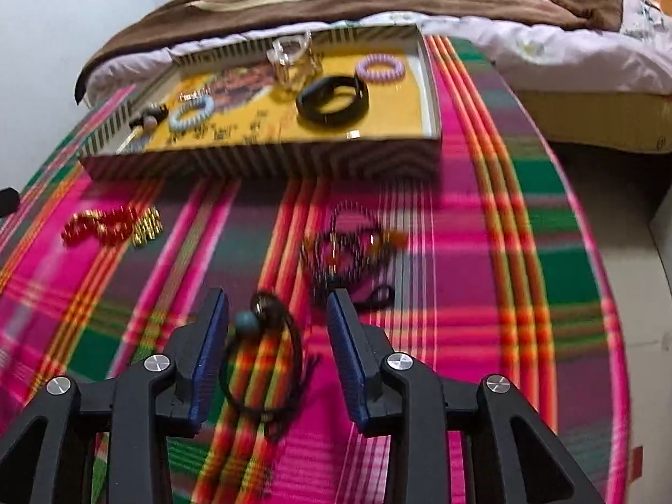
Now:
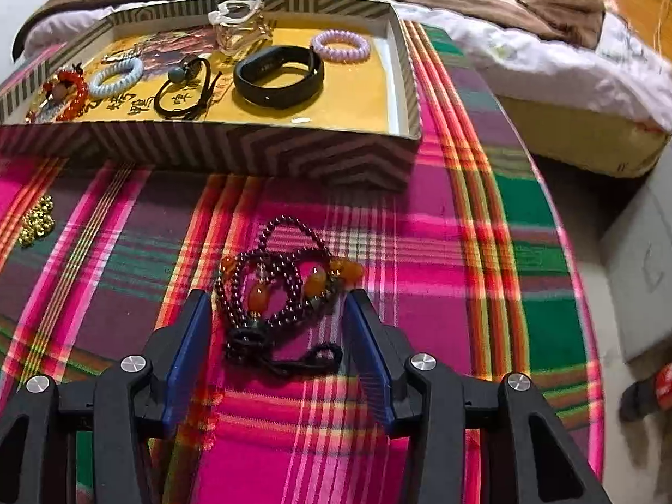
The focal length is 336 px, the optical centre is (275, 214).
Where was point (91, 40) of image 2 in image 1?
[163, 82]
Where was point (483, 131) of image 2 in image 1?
[502, 125]
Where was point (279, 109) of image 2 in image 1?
[335, 126]
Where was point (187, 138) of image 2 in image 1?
[265, 156]
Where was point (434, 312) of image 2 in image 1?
[464, 263]
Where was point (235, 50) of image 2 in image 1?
[293, 82]
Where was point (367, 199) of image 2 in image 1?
[409, 187]
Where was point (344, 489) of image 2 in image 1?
hidden
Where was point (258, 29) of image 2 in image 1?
[309, 62]
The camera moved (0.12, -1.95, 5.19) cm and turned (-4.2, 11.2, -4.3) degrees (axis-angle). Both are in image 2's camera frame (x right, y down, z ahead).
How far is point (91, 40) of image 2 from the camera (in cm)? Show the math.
Same point in image 1: (163, 82)
Lens distortion: too large to triangulate
Estimated depth ≈ 30.5 cm
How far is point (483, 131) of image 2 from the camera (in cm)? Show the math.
Same point in image 1: (502, 125)
Lens distortion: too large to triangulate
Estimated depth ≈ 18.9 cm
